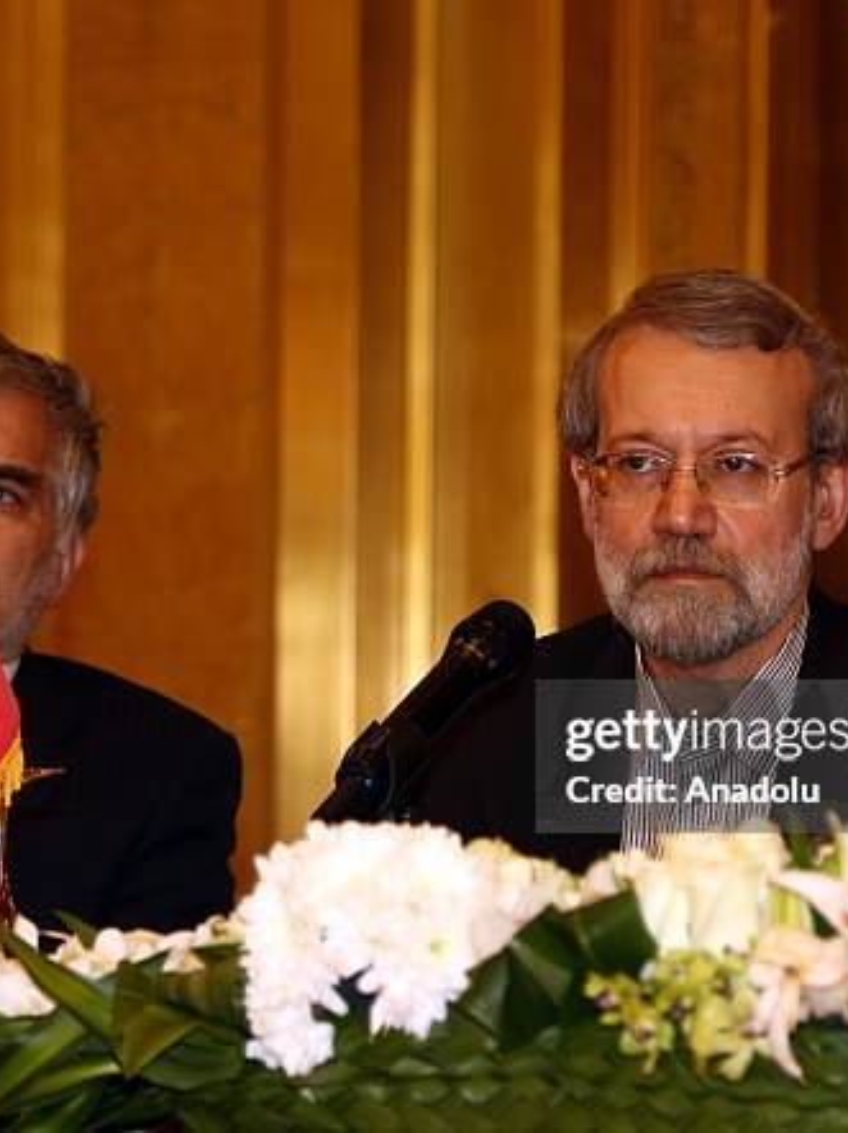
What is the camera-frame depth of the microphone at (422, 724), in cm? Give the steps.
Edge pixels: (512, 601), (336, 823)
Real size parallel to the image plane ≈ 17.9 cm
Apparent size = √((512 − 336)² + (823 − 601)²) = 283 px
Focal length ≈ 5540 px
Depth = focal length × real size ÷ apparent size = 5540 × 17.9 ÷ 283 = 350.4 cm
